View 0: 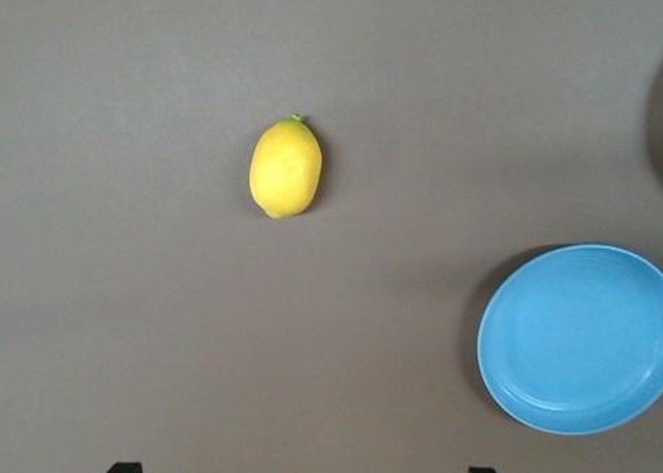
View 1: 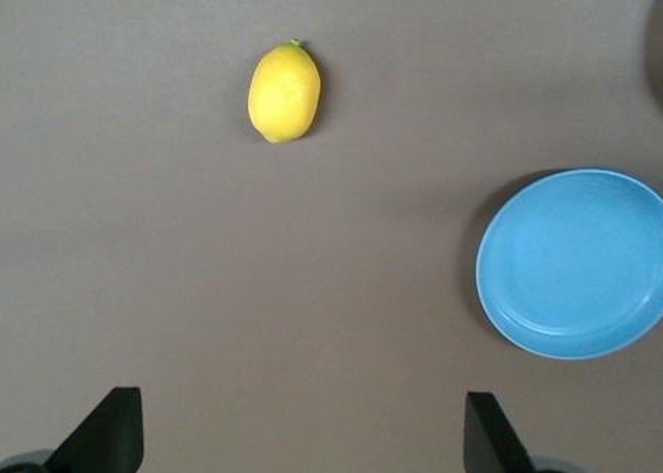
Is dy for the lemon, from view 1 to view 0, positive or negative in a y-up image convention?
Negative
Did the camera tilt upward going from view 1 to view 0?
Yes
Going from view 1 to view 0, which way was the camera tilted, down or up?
Up
